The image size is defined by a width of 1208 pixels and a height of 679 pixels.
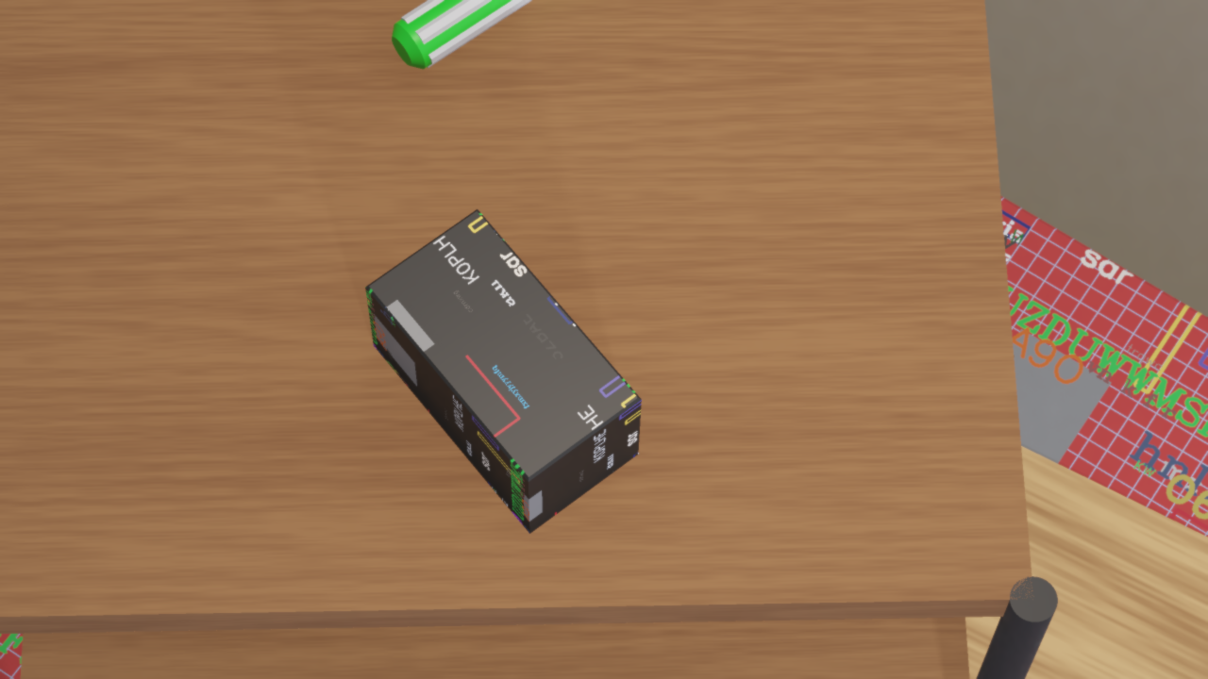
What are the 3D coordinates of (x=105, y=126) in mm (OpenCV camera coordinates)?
(-153, -65, 953)

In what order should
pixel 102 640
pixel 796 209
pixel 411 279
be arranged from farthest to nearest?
pixel 102 640, pixel 796 209, pixel 411 279

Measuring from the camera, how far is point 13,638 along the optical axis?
120.0cm

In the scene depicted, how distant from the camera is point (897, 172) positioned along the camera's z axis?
37.38 inches

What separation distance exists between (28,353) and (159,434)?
0.05m

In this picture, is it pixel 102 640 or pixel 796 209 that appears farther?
pixel 102 640

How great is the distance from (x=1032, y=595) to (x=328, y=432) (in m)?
0.21

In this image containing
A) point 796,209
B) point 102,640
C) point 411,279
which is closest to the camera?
point 411,279

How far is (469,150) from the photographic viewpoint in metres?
0.95

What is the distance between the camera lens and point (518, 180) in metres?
0.95

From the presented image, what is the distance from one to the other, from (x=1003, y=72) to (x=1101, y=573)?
0.67 meters

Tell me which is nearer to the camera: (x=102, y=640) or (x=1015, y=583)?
(x=1015, y=583)

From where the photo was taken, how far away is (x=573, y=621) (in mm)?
904

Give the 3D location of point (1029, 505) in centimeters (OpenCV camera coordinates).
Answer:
(16.8, 6.6, 122.6)

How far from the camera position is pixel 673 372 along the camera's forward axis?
0.92 metres

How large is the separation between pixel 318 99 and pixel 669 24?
0.11 m

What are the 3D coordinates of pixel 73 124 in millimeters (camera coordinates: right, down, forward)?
(-163, -66, 953)

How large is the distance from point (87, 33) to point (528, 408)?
0.20 meters

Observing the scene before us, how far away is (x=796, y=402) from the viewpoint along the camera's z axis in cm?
91.8

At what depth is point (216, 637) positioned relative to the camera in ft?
3.40

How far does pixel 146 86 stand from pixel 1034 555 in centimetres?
43.6

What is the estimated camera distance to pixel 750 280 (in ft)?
3.06

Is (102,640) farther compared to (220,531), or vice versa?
(102,640)
